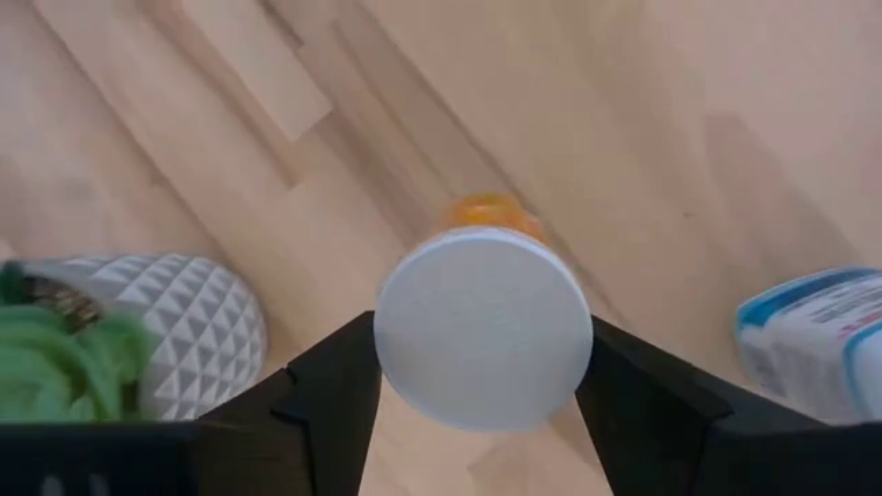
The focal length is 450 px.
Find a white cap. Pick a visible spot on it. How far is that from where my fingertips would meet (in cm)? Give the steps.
Where the fingertips would meet: at (481, 327), depth ≈ 10.9 cm
White cap: at (483, 321), depth ≈ 9.0 cm
Ahead = object depth − fingertip depth = 9.0 − 10.9 = -1.9 cm
Right of the fingertips ≈ -0.1 cm
Down from the fingertips ≈ -0.4 cm
Total distance = √(ahead² + right² + down²) = √((-1.9)² + (-0.1)² + (-0.4)²) = 1.9 cm
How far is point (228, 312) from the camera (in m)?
0.290
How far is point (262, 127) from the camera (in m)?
0.335
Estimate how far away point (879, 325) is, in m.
0.113
